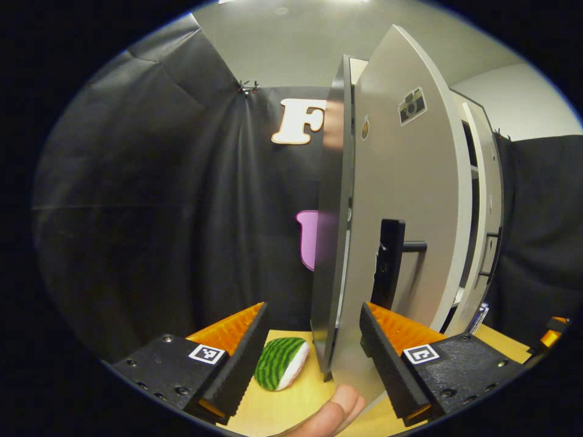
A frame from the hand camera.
I need the depth offset of the point at (x=253, y=184) relative to the point at (x=211, y=150), please. Give it in centimetres.
Answer: 15.2
I need the depth offset of the point at (x=421, y=224) relative to the point at (x=459, y=187), please. Give it in centimetres.
Answer: 4.6
I need the depth offset of the point at (x=263, y=133) relative to the point at (x=438, y=244), please. Give it in centimetres.
Answer: 63.7
Camera-to-point at (x=200, y=316) range in centimetres?
Answer: 50.9
